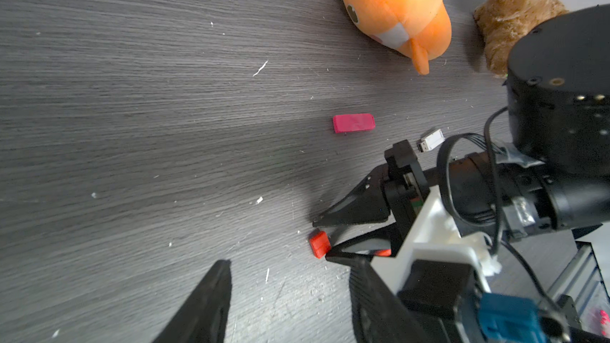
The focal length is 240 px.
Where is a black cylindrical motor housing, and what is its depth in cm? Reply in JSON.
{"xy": [564, 83], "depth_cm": 10.3}
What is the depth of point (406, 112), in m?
0.33
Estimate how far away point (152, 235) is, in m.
0.17
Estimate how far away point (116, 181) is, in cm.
16.2
